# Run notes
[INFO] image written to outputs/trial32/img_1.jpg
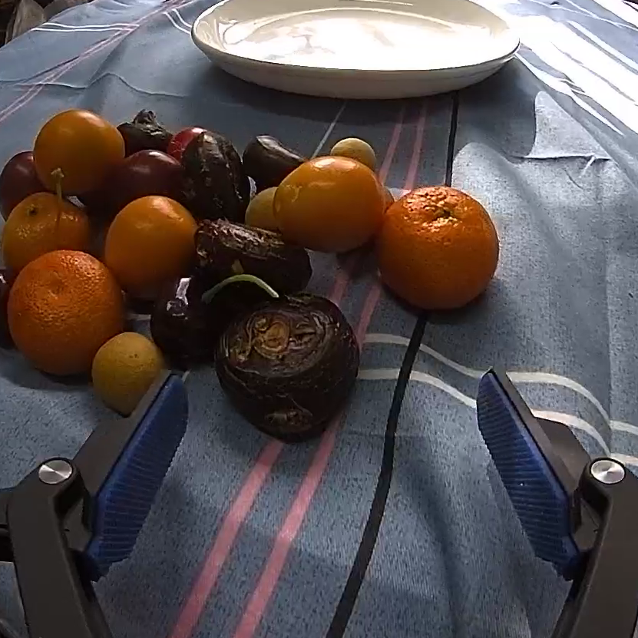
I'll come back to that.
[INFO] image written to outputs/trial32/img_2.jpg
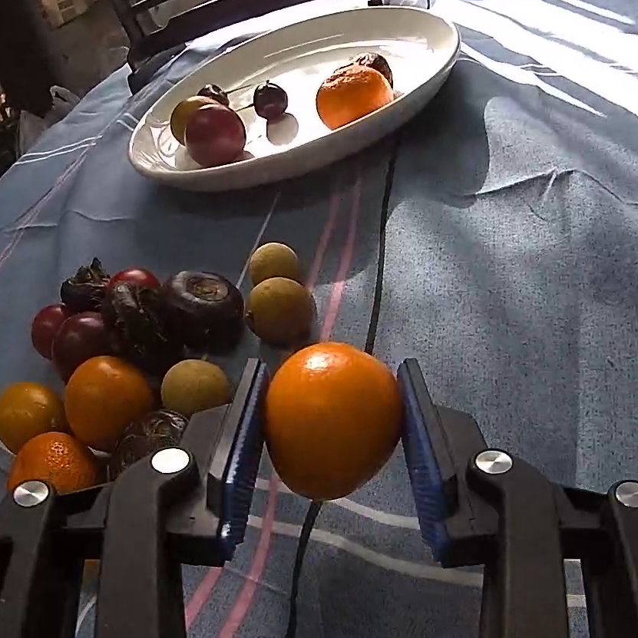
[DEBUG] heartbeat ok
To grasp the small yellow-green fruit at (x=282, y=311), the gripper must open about 27 millimetres.
